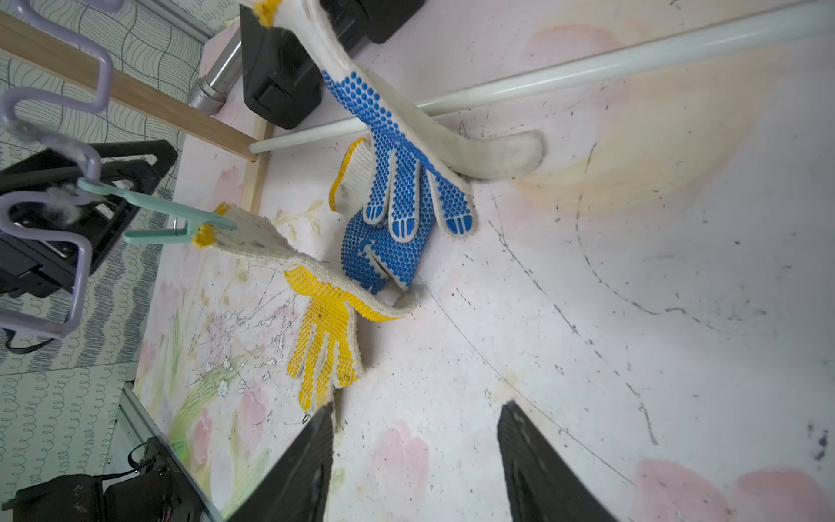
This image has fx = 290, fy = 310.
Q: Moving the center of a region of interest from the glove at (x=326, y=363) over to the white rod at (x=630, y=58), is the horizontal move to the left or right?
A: Right.
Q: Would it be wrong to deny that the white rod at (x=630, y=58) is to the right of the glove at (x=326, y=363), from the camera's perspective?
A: Yes.
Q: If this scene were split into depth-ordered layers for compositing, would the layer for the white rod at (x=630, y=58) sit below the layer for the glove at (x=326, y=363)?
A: No.
